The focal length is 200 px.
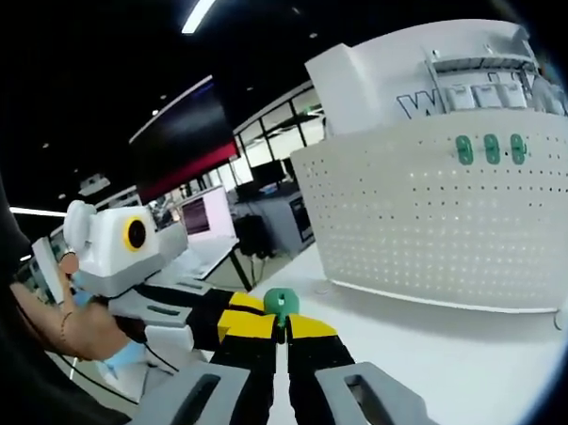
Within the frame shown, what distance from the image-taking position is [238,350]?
2.51 inches

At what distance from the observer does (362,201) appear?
0.375 metres

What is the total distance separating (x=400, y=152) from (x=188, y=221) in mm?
930

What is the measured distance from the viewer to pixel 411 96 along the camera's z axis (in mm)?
1856

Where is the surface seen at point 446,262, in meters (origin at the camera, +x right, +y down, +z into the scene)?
(0.304, 0.089, 0.274)

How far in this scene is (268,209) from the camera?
265.8 centimetres

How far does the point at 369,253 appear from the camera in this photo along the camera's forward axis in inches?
15.97

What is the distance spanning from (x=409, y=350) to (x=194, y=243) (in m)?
0.953

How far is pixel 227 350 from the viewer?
63 millimetres

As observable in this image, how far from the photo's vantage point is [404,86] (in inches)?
73.04

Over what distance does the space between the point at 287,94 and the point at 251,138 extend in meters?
1.734

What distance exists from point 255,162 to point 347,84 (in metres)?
3.570

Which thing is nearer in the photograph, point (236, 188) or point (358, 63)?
point (358, 63)

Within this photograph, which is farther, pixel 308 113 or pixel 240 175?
pixel 240 175

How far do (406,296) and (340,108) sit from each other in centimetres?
269.3

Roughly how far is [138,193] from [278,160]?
2.625 m

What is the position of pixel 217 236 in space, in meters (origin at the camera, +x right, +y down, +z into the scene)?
(-0.293, 0.104, 0.839)

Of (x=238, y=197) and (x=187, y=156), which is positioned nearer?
(x=187, y=156)

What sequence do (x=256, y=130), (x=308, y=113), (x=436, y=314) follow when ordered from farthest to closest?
(x=256, y=130) > (x=308, y=113) > (x=436, y=314)

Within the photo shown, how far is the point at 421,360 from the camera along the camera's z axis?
20.7 centimetres

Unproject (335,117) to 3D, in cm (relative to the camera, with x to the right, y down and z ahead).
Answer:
(73.4, -136.4, 254.3)

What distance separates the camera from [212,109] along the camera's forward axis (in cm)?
60.2

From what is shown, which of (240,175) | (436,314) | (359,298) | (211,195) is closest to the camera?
(436,314)
